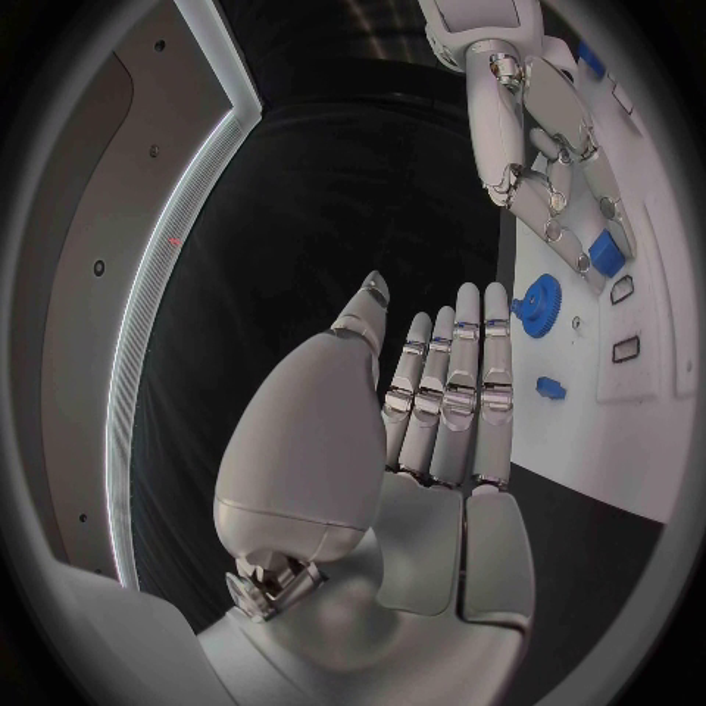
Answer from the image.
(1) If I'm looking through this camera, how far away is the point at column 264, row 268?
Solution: 74.4 cm
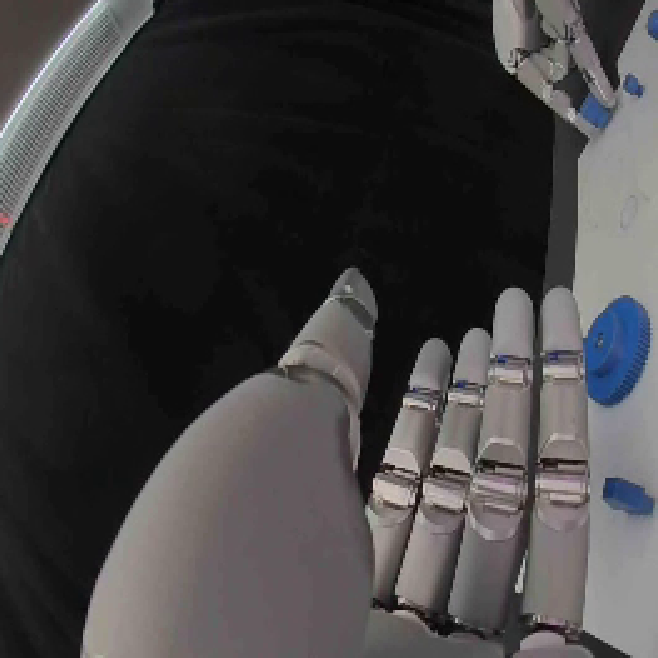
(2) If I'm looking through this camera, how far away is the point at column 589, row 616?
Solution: 13.0 cm
